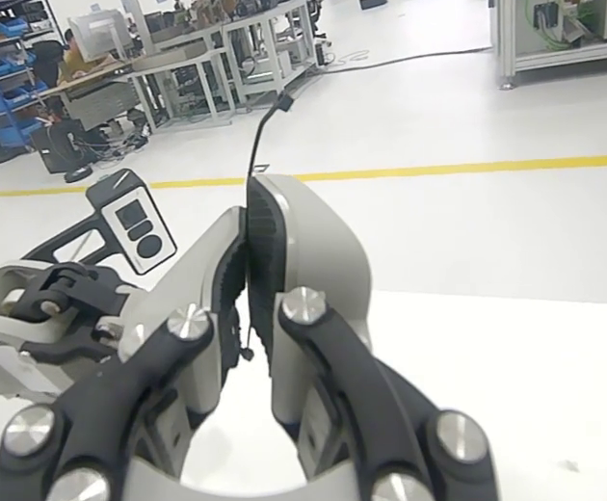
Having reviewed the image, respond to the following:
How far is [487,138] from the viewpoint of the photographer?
7.770ft

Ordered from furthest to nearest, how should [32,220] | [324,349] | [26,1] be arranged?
[26,1] > [32,220] > [324,349]

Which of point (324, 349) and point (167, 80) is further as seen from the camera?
point (167, 80)

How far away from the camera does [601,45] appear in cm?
258.5

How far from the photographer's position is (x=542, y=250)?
5.249 ft

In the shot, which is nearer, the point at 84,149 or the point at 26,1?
the point at 84,149

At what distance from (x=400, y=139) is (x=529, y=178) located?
839 millimetres

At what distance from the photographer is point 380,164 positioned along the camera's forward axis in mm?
2419

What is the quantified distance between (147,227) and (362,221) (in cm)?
175.1

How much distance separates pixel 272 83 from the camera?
148.01 inches

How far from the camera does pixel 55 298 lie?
16.8cm

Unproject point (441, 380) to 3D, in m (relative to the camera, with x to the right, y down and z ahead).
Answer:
(0.124, 0.117, 0.440)

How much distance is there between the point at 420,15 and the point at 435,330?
5.53 meters

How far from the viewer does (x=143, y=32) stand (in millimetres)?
3697

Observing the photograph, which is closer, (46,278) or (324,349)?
(324,349)

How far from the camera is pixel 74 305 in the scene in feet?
0.57

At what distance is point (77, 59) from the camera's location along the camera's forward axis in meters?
3.64

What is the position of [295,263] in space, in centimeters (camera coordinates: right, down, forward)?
(-0.3, 0.2, 10.2)

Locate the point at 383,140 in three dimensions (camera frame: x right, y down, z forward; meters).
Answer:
(0.472, -0.698, 2.665)

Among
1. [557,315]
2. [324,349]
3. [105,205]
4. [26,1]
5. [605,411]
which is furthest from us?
[26,1]

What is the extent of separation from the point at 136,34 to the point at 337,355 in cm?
465.5

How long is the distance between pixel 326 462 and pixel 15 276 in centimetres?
18.0

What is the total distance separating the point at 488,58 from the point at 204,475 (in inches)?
151.04
